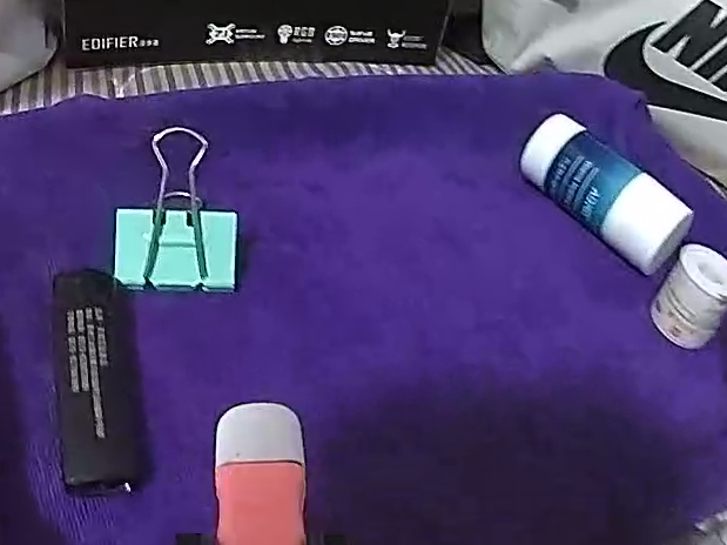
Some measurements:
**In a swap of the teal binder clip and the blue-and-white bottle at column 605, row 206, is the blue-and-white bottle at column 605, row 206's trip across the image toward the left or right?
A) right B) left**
B

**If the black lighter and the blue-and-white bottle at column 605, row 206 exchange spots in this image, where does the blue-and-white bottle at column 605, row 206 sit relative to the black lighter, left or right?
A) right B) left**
B

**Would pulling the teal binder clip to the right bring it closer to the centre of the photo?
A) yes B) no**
A

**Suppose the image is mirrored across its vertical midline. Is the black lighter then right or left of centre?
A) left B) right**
B

